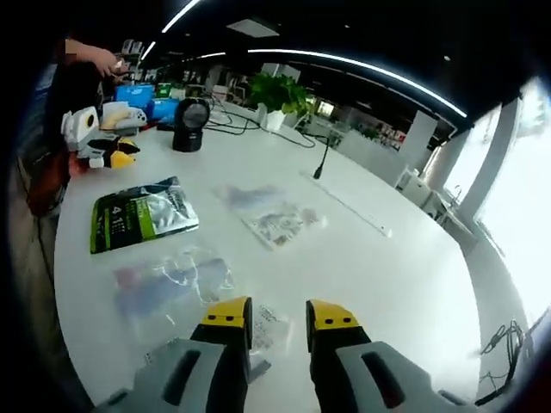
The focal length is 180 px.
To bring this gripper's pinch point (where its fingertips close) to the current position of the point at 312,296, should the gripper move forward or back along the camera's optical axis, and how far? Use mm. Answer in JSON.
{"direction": "forward", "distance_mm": 67}

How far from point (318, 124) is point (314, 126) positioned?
0.451ft

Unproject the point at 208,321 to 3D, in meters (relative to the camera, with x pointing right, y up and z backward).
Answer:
(-0.038, -0.053, -0.072)

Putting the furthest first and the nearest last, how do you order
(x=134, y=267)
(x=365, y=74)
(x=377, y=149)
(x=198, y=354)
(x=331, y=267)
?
(x=365, y=74) > (x=377, y=149) > (x=331, y=267) > (x=134, y=267) > (x=198, y=354)

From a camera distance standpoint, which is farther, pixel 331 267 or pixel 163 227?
pixel 331 267

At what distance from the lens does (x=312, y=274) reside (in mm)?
226

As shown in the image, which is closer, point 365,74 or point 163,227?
point 163,227

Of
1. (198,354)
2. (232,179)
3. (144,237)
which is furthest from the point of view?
(232,179)

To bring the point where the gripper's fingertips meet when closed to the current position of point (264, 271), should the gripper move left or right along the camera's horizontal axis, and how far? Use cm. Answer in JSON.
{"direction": "left", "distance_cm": 3.6}

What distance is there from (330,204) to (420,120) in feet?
16.691

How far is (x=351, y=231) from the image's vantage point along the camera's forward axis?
0.347 metres

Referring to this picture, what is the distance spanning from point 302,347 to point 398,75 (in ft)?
13.752

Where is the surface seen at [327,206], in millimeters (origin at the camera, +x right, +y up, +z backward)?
(92, 15, -398)

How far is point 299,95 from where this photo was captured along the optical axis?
2.443ft

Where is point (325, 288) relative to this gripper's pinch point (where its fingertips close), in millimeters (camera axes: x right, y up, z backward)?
(39, -40, -84)

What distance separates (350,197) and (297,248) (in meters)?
0.302

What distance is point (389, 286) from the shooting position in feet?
0.814

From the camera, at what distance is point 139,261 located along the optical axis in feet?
0.484

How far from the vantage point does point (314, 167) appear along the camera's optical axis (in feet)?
1.928

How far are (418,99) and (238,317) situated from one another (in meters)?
5.132

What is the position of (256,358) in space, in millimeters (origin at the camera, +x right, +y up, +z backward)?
(-27, -130, -123)

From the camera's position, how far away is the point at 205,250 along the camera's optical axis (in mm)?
197

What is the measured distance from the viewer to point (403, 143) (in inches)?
153.33

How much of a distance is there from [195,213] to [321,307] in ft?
0.711

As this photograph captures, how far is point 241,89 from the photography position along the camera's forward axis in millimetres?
3505

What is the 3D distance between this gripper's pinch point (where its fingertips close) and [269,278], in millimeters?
78

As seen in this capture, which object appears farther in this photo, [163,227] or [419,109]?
[419,109]
